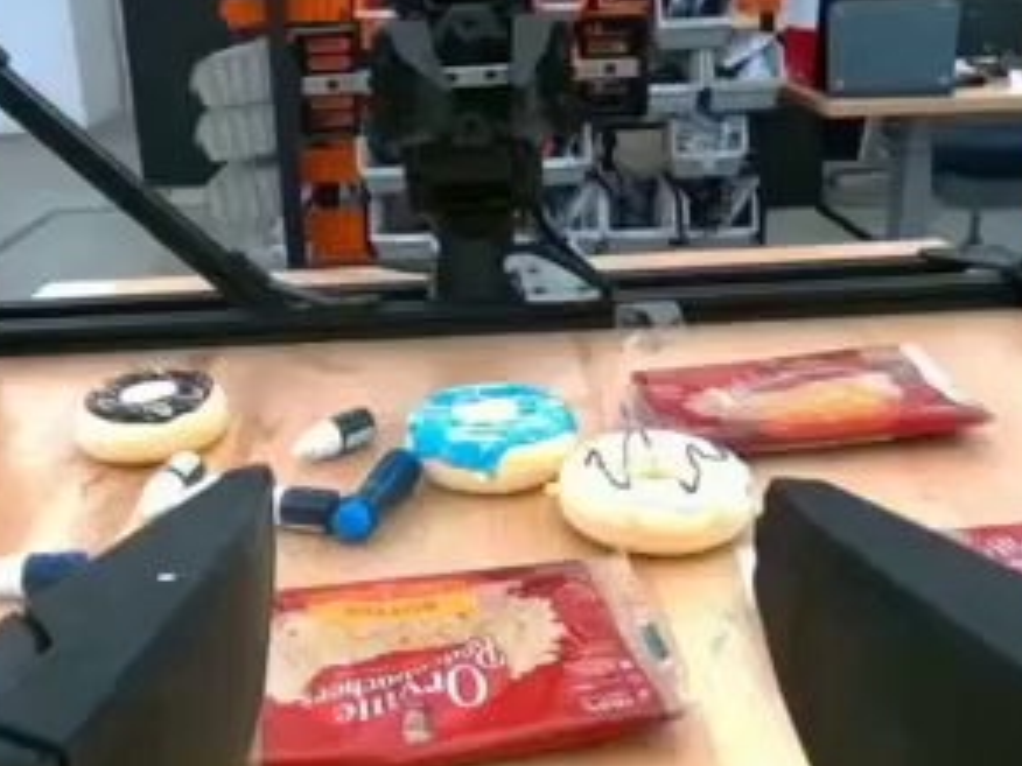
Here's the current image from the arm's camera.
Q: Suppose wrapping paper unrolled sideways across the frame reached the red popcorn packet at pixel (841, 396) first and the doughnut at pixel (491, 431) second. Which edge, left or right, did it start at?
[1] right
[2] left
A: 1
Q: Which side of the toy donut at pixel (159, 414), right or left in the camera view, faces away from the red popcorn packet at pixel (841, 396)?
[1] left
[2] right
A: 1
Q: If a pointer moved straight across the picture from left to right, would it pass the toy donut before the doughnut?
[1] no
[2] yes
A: 2
